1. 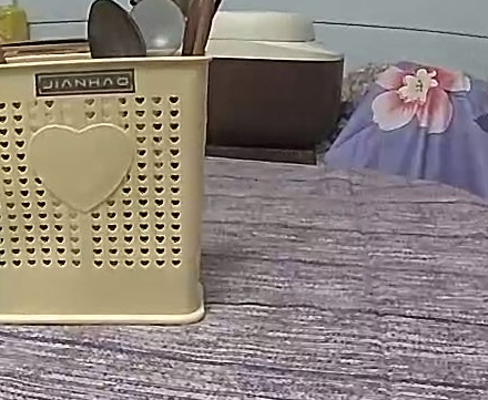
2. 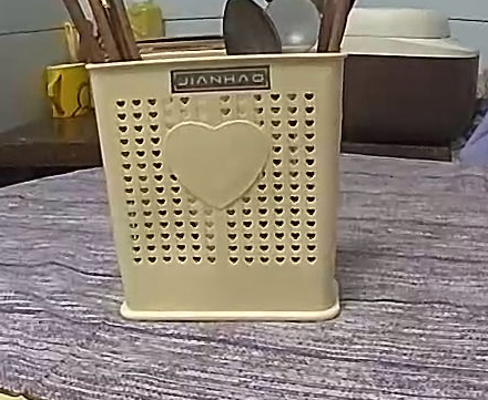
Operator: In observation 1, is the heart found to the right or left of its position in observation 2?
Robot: left
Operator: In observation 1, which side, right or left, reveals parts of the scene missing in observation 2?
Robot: right
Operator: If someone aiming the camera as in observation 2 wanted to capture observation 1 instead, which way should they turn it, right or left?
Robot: right
